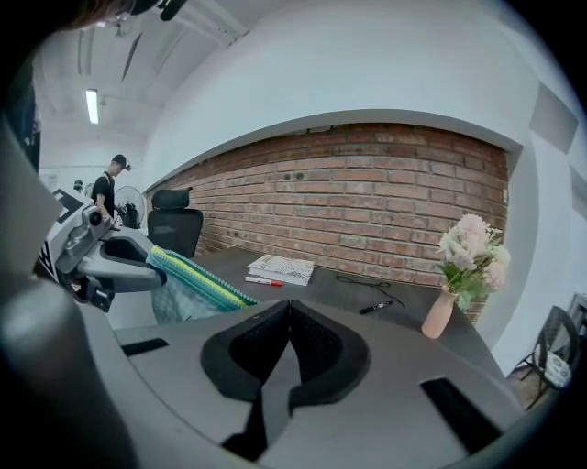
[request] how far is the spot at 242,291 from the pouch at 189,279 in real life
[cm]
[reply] Approx. 37.1 centimetres.
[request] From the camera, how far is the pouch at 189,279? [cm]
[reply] Approx. 10.6 centimetres.
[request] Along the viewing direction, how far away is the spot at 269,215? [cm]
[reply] Approx. 77.7 centimetres.
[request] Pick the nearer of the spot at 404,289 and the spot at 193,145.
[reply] The spot at 404,289.
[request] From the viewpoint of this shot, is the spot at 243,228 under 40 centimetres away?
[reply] No.
